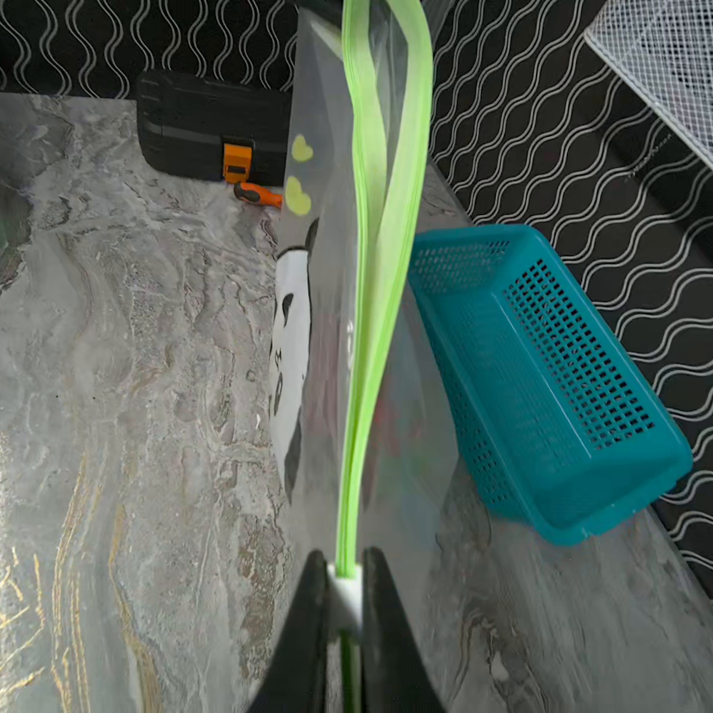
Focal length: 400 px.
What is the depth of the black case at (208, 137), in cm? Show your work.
Physical size ~ 13.8 cm
Endpoints: (203, 179), (217, 82)
Size in the image = sqrt((217 - 203)**2 + (179 - 82)**2) = 98 px
Depth = focal length * physical size / size in the image = 400 * 13.8 / 98 = 56.3 cm
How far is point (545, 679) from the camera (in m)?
0.403
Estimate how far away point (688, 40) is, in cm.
35.0
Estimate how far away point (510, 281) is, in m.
0.629
